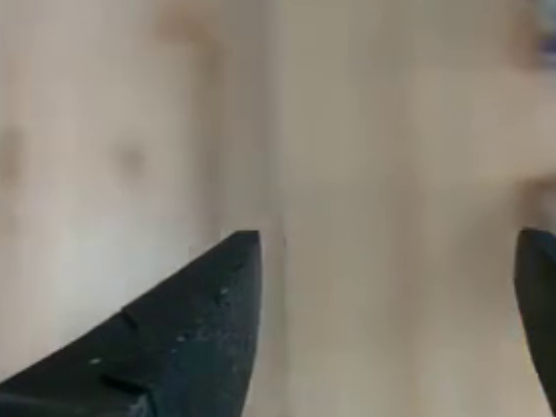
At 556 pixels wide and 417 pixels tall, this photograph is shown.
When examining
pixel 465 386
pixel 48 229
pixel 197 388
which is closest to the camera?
pixel 197 388

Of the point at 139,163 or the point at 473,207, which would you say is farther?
the point at 139,163

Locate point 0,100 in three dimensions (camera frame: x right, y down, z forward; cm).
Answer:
(-15.0, -6.0, 36.3)

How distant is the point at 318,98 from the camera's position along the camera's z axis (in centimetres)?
32.0

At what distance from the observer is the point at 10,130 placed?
1.189 ft

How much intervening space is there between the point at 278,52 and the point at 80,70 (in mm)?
118

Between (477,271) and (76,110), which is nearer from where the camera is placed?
(477,271)

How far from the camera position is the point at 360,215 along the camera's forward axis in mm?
316

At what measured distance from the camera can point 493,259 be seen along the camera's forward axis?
315 mm

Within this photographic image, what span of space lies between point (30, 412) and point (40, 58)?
0.355 m

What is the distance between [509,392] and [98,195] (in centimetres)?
23.5

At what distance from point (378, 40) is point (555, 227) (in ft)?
0.415

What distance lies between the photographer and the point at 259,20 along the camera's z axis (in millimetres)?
367

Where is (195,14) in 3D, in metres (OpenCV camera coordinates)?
(-0.046, -0.111, 0.367)

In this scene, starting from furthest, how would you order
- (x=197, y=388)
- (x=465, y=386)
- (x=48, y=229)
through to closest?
(x=48, y=229) > (x=465, y=386) > (x=197, y=388)

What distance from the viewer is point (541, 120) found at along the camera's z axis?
0.319 metres

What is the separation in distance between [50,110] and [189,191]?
0.088 m

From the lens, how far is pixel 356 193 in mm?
317

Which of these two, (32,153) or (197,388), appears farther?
(32,153)

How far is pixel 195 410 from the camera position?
75mm

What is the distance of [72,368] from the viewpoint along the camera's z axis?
0.066m

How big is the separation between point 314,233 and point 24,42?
0.195 m

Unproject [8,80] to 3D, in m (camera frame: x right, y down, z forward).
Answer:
(-0.146, -0.071, 0.364)
